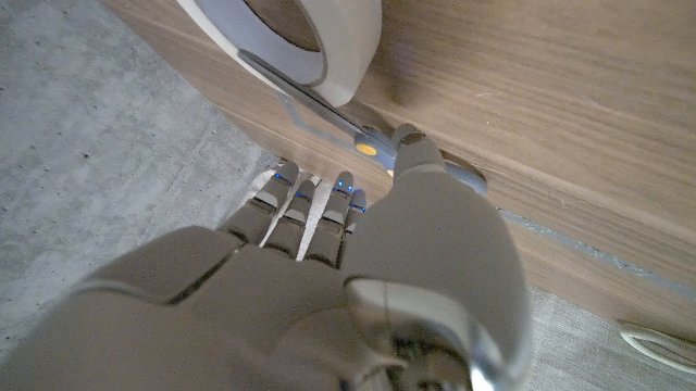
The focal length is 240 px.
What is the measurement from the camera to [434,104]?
0.470 feet

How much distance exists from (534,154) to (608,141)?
32mm

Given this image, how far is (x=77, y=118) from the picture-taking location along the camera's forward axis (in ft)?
0.922

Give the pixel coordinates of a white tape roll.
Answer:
[317, 45]

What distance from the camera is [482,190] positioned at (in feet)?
0.636

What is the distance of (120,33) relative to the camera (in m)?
0.283

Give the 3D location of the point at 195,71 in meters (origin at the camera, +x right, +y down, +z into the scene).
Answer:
(-0.199, -0.155, 0.305)

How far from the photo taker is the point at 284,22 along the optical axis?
0.142 meters

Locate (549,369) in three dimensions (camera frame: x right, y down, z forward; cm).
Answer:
(33.3, 25.9, 40.9)

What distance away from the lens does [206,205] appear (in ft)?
1.633

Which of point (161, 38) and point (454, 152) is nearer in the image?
point (454, 152)

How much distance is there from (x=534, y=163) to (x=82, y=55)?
44.1cm

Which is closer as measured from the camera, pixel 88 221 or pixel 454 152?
pixel 454 152

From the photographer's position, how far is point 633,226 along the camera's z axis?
0.154m

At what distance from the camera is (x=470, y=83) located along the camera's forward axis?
0.117 m

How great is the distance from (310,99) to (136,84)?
319 mm

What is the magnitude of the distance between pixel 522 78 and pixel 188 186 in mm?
507
